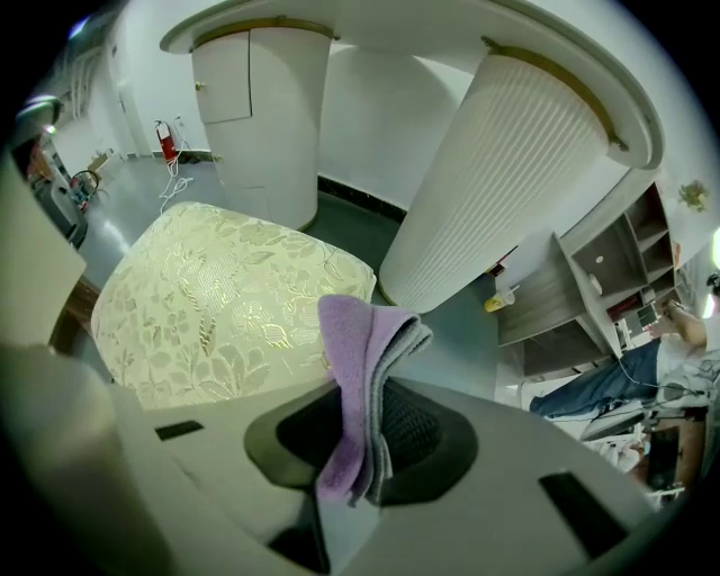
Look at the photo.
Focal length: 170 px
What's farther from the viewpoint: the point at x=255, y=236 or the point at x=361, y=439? That would be the point at x=255, y=236.
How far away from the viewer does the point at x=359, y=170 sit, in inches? 29 inches.
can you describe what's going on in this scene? a gripper is holding up a purple and grey cloth in an indoor room. behind it there's a pale floral padded seat and a white counter on rounded supports. a person in jeans is off to the right near some grey shelving, and a red fire extinguisher stands by the far wall.
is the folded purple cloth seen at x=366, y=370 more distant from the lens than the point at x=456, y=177 no
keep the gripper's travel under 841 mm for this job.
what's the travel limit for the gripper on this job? 841 mm
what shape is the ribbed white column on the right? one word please cylindrical
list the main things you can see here folded cloth, floral cushion, curved counter, fire extinguisher, shelves, a person
